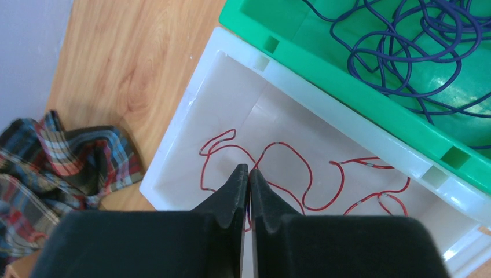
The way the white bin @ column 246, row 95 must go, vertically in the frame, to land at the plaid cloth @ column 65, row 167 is down.
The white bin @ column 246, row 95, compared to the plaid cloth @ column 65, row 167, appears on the right side in the image.
